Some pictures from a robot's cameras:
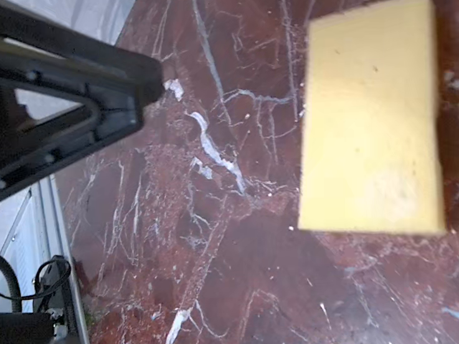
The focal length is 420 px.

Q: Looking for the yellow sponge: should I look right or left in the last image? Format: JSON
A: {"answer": "right"}
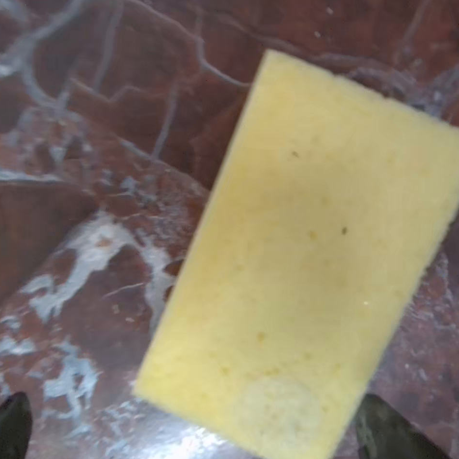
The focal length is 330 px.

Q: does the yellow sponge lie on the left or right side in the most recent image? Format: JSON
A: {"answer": "right"}
